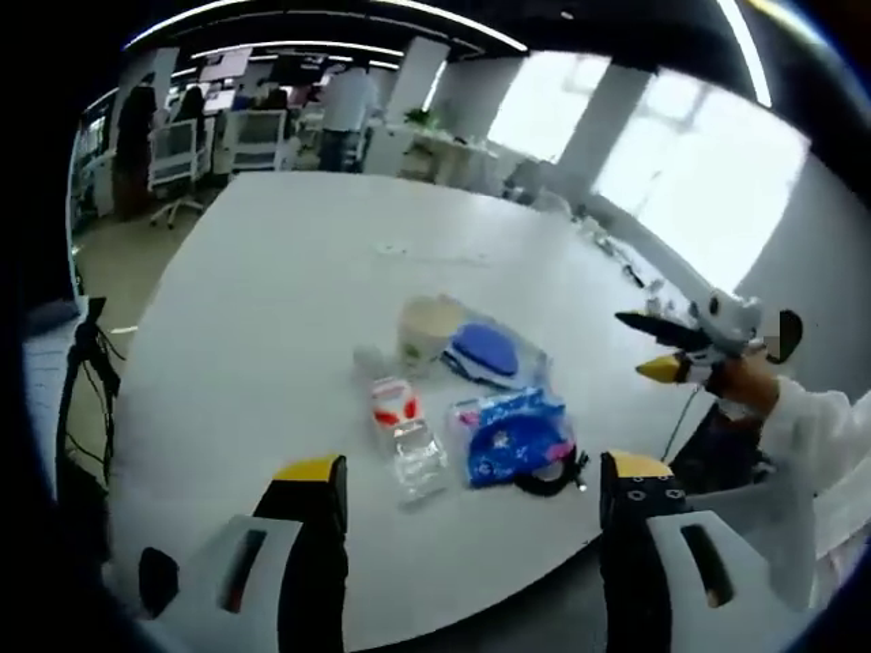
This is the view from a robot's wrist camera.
Q1. Do you know how wide the cup at [430, 320] is? A rough figure will do.
A1. Approximately 6 centimetres.

Q2. Let me know the length of the cup at [430, 320]. A rough figure will do.
A2. Approximately 10 centimetres.

